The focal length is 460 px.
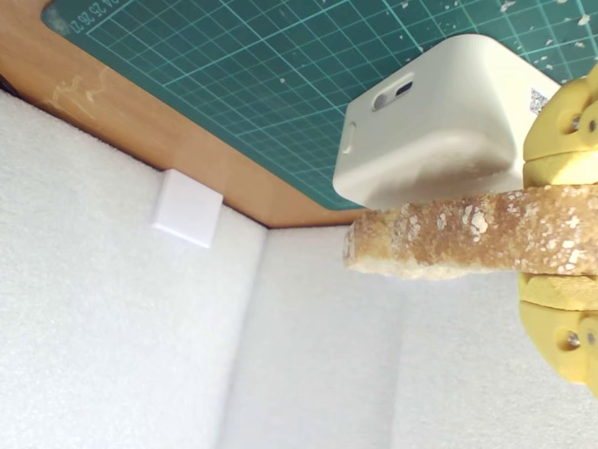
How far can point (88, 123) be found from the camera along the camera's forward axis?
430 mm

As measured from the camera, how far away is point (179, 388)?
499 millimetres

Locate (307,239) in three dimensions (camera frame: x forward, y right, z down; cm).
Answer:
(57.0, 1.1, 1.8)

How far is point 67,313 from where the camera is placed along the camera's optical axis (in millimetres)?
414

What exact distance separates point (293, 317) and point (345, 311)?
7.1 cm

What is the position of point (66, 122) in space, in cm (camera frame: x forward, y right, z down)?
(42.8, -21.9, -9.6)

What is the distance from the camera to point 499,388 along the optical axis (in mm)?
380

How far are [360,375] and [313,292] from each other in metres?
0.110

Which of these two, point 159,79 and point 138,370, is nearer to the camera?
point 159,79

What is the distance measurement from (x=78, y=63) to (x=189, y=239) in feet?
0.718

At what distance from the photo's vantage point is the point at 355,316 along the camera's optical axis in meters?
0.488

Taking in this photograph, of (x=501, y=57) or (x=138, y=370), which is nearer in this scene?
(x=501, y=57)

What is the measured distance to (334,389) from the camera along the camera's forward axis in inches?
18.65

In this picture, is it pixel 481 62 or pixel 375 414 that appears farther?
pixel 375 414

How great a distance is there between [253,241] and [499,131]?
408 mm

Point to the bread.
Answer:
(480,239)

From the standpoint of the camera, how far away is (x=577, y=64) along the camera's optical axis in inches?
9.62

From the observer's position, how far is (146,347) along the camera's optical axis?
0.471m
